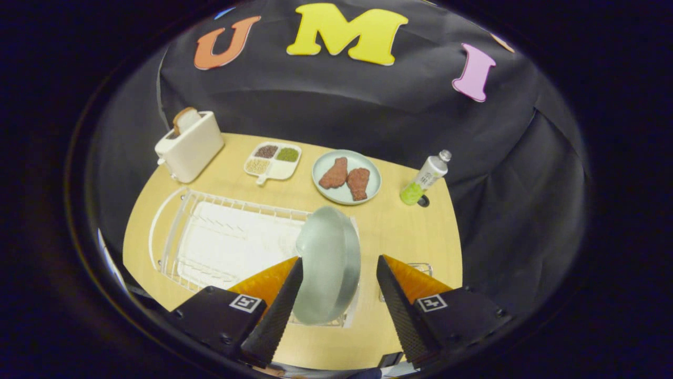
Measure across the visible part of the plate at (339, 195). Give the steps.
Real size ≈ 20.3 cm
Edges: (312, 169), (380, 186)
Apparent size = √((380 − 312)² + (186 − 169)²) = 70 px
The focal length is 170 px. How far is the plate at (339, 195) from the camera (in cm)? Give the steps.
Depth = focal length × real size ÷ apparent size = 170 × 20.3 ÷ 70 = 49.3 cm
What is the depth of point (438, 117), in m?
0.475
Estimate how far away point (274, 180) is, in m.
0.438
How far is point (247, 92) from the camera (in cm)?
41.9
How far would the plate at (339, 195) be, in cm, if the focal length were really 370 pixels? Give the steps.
Depth = focal length × real size ÷ apparent size = 370 × 20.3 ÷ 70 = 107.3 cm
